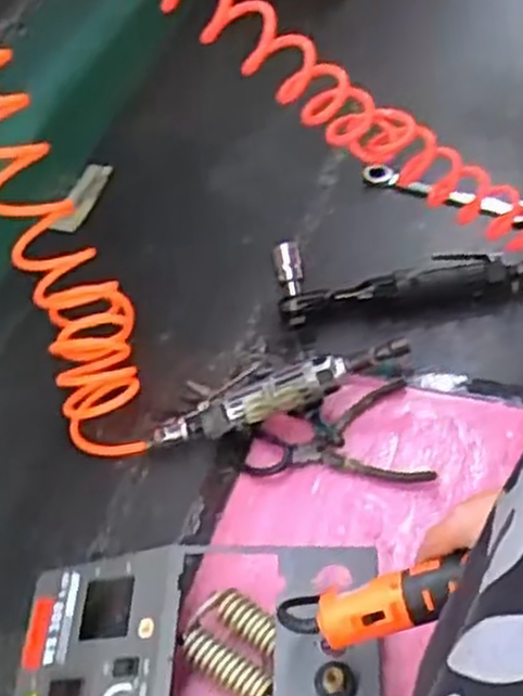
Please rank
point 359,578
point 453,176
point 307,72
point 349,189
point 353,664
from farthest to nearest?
point 349,189, point 453,176, point 307,72, point 359,578, point 353,664

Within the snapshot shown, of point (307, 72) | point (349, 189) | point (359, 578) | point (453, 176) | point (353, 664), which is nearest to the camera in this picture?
point (353, 664)

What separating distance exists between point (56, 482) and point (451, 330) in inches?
17.92

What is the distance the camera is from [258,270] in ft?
3.40

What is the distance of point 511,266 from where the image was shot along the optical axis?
92.3cm

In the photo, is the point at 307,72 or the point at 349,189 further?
the point at 349,189

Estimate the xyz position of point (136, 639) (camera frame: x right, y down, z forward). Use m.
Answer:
(-0.103, 0.240, 0.686)

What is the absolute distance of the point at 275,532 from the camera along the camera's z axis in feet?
2.58

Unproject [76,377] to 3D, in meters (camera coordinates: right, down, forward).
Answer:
(-0.193, 0.033, 0.895)

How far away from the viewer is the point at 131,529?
0.82 m

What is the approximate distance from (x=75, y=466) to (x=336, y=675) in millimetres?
391

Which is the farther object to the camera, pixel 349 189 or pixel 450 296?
pixel 349 189

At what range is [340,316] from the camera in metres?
0.95

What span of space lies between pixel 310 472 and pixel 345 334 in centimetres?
17.7

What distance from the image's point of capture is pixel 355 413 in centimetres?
86.6

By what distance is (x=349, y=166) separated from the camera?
3.602 ft

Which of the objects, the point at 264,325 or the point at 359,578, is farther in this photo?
the point at 264,325

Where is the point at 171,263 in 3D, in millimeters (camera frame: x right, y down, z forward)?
(-103, -96, 992)

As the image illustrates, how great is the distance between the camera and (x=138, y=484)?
0.86 metres

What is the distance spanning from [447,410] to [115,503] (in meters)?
0.35

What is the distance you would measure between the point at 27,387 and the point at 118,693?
16.05 inches

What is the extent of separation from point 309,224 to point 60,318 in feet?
1.07

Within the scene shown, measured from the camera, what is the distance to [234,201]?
3.999 ft
